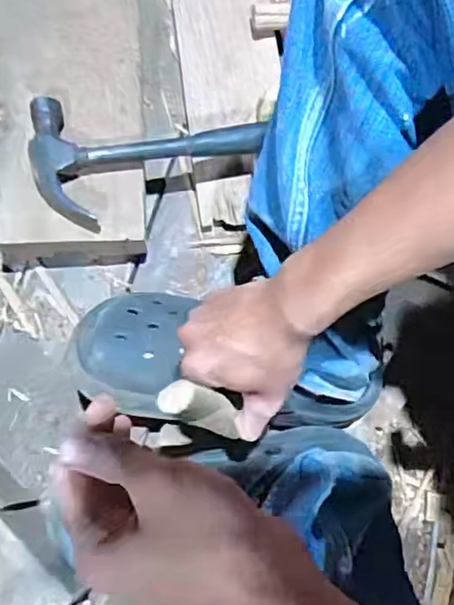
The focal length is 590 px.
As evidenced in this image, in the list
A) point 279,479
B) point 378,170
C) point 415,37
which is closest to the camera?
point 415,37

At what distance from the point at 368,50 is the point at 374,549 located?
33.6cm

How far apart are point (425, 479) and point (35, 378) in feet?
1.264

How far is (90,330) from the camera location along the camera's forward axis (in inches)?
19.43

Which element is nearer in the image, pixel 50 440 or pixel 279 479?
pixel 279 479

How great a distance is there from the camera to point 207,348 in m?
0.387

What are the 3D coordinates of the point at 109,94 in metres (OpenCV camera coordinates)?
(-0.118, -0.209, 0.598)

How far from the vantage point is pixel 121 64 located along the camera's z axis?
606mm

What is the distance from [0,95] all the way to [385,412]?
48.6 cm

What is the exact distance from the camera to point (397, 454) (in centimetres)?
56.7

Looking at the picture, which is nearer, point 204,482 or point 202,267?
point 204,482

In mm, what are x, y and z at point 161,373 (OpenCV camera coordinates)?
(-53, 59, 494)

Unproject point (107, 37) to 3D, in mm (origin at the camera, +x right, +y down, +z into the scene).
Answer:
(-122, -272, 607)

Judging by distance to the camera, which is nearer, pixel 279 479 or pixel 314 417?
pixel 279 479

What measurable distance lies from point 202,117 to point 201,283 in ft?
0.585

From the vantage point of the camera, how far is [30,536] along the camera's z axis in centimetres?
44.5

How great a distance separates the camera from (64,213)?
56.2cm

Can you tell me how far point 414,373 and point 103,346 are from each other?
298 millimetres

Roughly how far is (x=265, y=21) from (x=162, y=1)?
131 millimetres

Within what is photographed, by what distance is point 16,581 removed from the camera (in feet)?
1.432

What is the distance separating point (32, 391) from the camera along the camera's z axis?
58.6 centimetres

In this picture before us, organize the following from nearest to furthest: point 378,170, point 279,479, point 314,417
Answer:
point 378,170
point 279,479
point 314,417

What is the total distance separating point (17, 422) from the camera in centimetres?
58.0
